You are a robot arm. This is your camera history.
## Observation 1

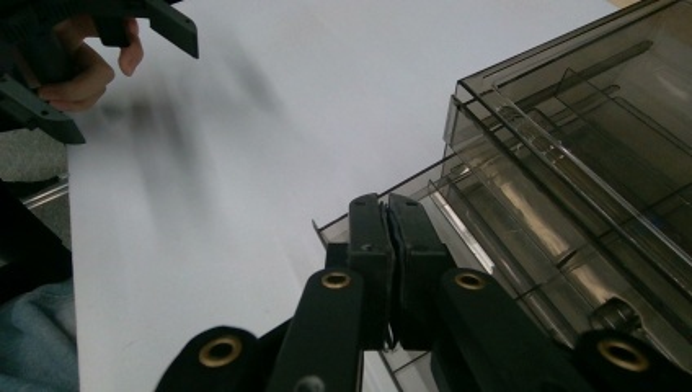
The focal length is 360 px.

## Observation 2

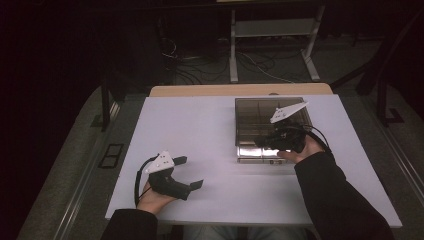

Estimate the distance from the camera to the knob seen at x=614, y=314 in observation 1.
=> It's about 4.6 inches away.
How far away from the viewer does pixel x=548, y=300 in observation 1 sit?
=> Roughly 6.7 inches from the viewpoint.
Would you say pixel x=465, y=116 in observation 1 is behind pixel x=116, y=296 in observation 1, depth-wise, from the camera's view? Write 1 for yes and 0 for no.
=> 0
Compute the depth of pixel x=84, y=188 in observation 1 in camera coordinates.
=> About 11.6 inches from the camera.
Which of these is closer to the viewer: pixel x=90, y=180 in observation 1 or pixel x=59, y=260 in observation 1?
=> Pixel x=90, y=180 in observation 1 is the nearer one.
